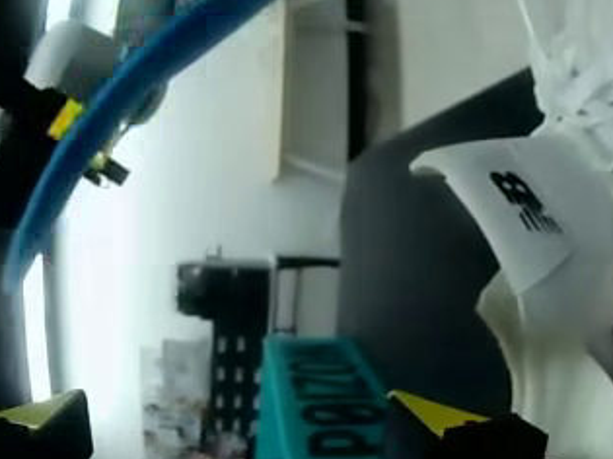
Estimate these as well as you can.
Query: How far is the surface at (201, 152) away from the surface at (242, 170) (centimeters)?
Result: 33.5 centimeters
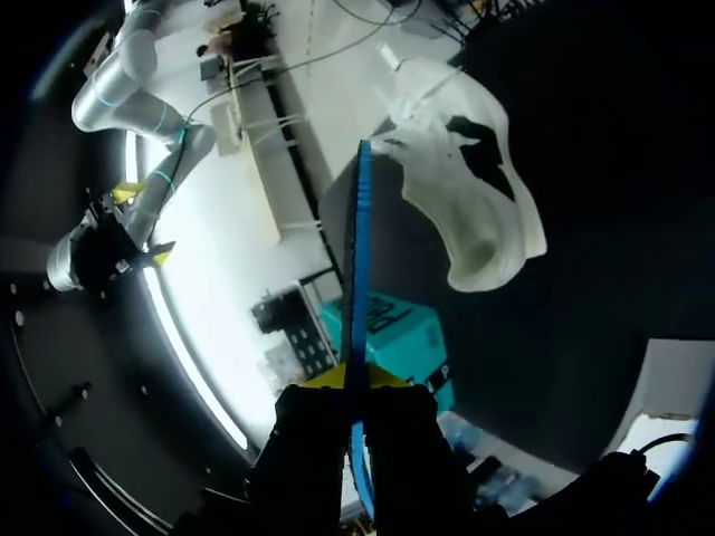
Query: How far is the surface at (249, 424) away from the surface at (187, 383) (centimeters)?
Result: 129.7 centimeters
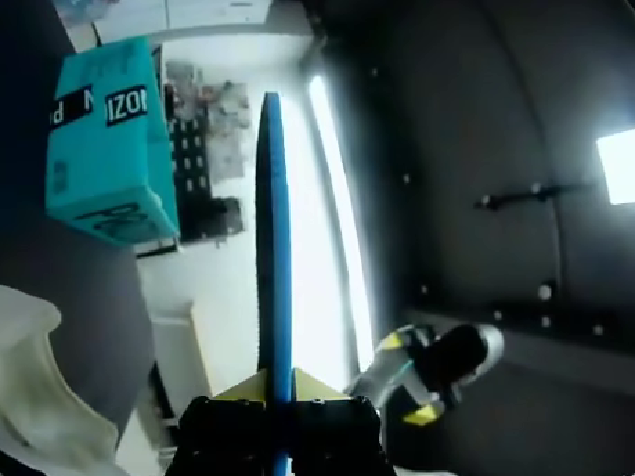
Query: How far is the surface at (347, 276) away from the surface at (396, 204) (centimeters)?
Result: 104.3 centimeters
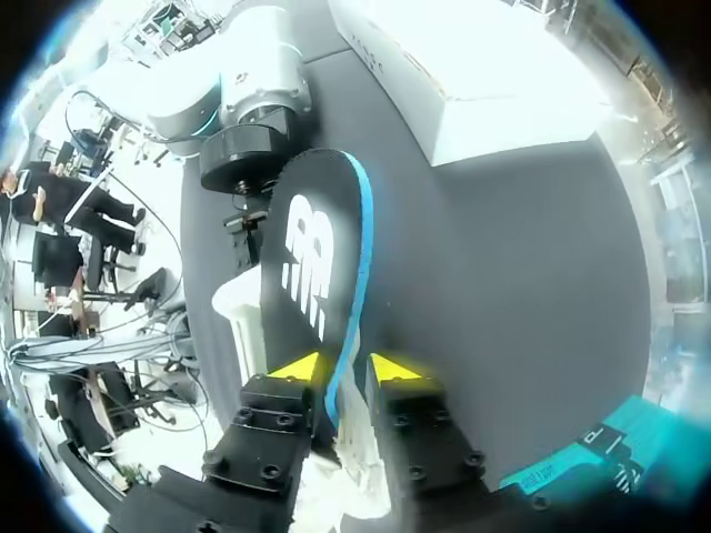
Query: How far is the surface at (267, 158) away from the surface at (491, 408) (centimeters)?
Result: 30.3 centimeters
